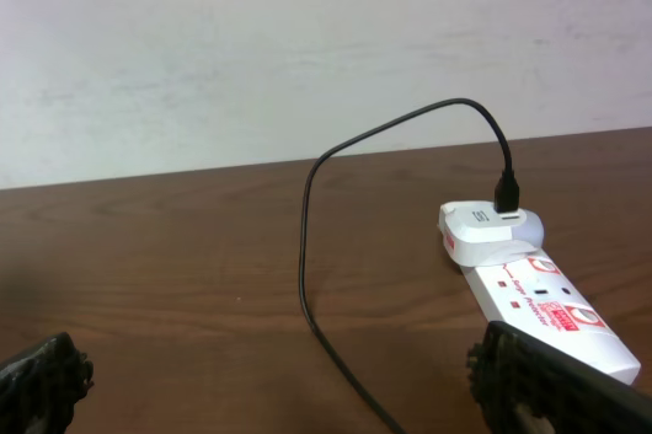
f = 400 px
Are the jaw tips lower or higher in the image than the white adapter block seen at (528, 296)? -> lower
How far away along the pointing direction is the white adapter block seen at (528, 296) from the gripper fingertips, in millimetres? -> about 166 mm
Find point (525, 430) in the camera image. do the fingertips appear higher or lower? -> higher
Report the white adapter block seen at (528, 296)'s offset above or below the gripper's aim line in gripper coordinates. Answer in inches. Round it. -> 4 in down
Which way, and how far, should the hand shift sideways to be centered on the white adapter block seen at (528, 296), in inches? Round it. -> 7 in right
